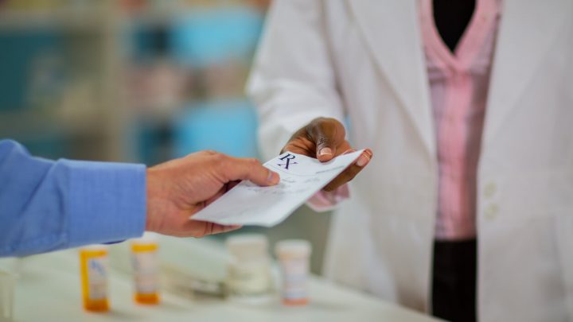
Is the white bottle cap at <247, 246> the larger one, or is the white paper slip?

The white paper slip

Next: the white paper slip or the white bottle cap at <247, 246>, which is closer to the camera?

The white paper slip

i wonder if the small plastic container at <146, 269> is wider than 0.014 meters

Yes

